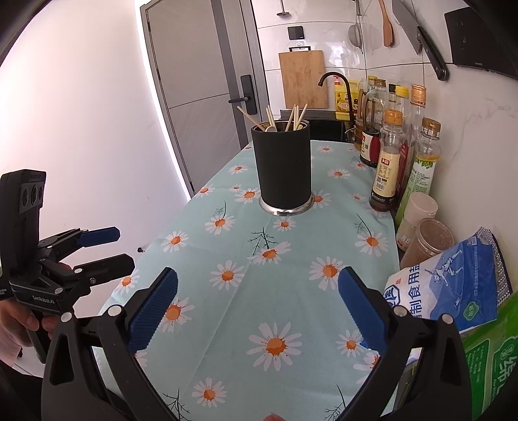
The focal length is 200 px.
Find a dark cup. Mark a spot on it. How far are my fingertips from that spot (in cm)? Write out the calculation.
Where the fingertips would meet: at (258, 269), depth ≈ 12.9 cm
Dark cup: at (283, 154), depth ≈ 32.1 cm
Forward = object depth - fingertip depth = 32.1 - 12.9 = 19.2 cm
Right of the fingertips ≈ 4.3 cm
Down from the fingertips ≈ -13.8 cm
Straight-line distance = √(forward² + right² + down²) = √(19.2² + 4.3² + (-13.8)²) = 24.0 cm
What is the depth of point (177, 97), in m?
1.281
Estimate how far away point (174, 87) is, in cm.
122.4
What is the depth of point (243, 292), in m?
0.271
